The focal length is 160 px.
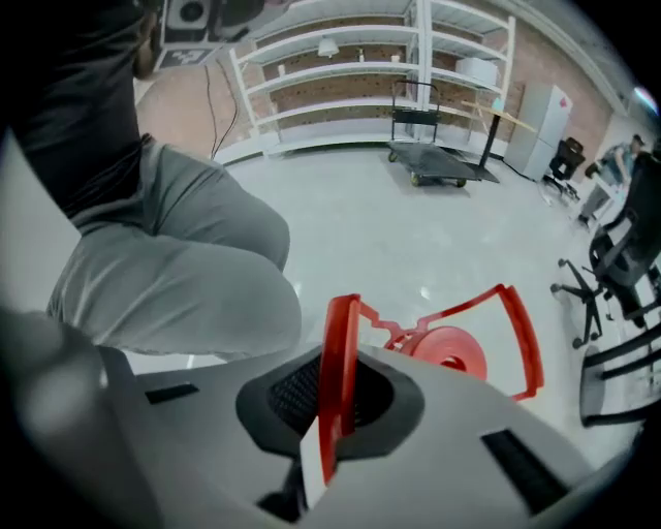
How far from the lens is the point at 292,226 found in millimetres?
1065

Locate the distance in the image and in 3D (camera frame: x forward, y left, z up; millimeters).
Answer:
(438, 155), at (1123, -979, 1020)

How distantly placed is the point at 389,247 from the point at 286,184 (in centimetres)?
126.7

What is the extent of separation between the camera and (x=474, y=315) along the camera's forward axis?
55.6cm

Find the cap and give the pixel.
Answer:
(451, 349)

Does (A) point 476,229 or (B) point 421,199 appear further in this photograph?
(B) point 421,199

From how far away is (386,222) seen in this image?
955 mm

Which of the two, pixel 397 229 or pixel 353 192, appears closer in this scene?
pixel 397 229

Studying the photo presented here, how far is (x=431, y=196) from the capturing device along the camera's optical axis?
1.058m

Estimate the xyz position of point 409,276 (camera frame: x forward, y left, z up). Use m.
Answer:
(0.723, -0.371, -0.063)

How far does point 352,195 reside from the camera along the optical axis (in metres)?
1.176

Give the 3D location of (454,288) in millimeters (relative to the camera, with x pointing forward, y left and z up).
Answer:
(643, -589, -123)

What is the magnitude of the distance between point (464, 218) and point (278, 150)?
2335 mm

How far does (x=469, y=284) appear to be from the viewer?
63.7cm

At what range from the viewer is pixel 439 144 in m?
1.431

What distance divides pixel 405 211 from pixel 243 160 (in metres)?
3.262

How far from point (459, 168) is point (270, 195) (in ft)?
5.632

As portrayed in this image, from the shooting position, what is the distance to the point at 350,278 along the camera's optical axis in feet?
2.524

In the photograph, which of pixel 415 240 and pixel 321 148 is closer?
pixel 415 240
